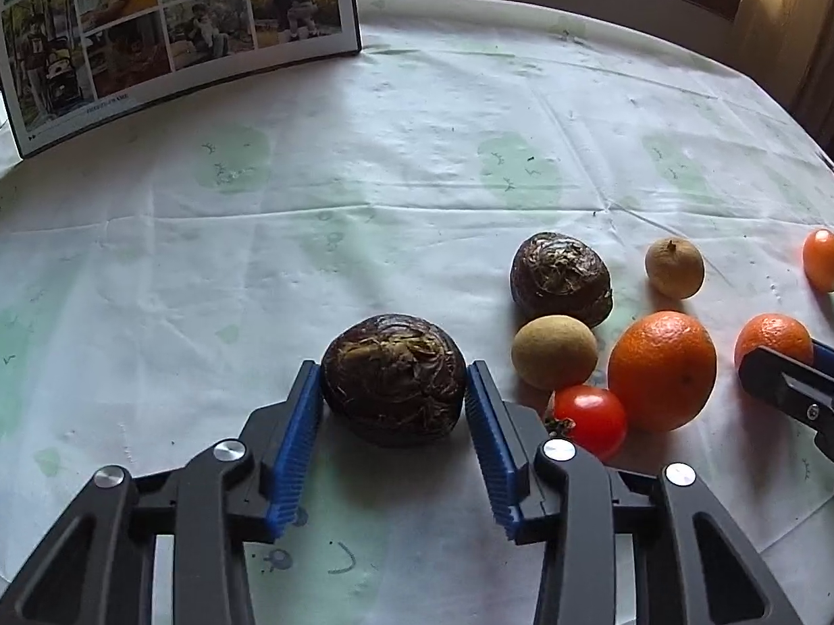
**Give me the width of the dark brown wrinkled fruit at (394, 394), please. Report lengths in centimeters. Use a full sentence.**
From the image, the width of the dark brown wrinkled fruit at (394, 394) is estimated at 4 cm.

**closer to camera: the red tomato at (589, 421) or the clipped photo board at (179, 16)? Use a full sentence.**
When the red tomato at (589, 421) and the clipped photo board at (179, 16) are compared by distance to the camera, the closer is the red tomato.

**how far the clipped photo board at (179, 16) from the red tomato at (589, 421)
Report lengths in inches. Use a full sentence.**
A straight line from the clipped photo board at (179, 16) to the red tomato at (589, 421) would be 13 in long.

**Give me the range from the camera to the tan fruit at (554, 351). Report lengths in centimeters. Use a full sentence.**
The z-distance from the camera to the tan fruit at (554, 351) is 12 cm.

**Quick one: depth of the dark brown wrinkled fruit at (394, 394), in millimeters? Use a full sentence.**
The dark brown wrinkled fruit at (394, 394) appears at a camera distance of 106 mm.

